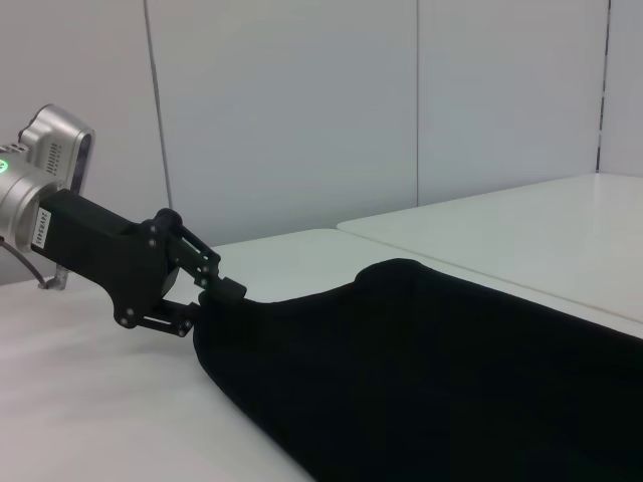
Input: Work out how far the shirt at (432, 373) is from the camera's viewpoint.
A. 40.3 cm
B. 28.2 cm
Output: A
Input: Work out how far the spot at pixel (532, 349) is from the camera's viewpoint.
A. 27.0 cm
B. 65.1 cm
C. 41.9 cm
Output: C
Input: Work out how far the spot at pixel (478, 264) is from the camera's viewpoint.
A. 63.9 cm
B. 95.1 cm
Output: A
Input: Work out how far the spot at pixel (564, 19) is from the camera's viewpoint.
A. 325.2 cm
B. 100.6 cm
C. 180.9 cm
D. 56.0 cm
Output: B
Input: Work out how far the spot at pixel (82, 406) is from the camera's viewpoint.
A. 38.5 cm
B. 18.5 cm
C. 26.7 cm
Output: A
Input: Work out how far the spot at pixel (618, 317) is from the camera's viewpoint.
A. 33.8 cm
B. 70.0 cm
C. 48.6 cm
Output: C
